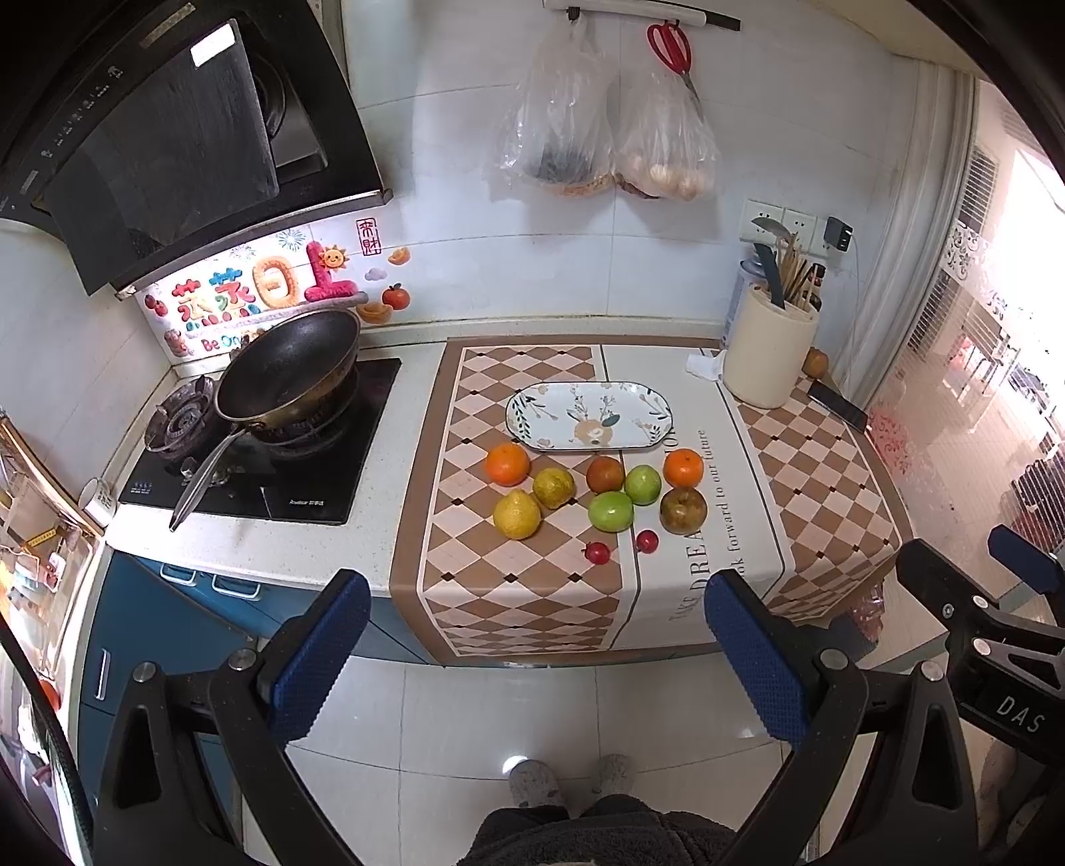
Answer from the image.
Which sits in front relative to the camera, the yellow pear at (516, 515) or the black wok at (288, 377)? The yellow pear, it seems.
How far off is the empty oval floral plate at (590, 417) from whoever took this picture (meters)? 0.685 meters from the camera.
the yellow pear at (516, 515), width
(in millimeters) 64 millimeters or so.
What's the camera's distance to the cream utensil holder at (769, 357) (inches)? Its depth is about 24.5 inches.
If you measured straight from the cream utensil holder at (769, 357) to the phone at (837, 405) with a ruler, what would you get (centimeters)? Somewhere around 25.7 centimeters.
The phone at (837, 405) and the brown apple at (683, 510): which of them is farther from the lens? The phone, it's more distant.
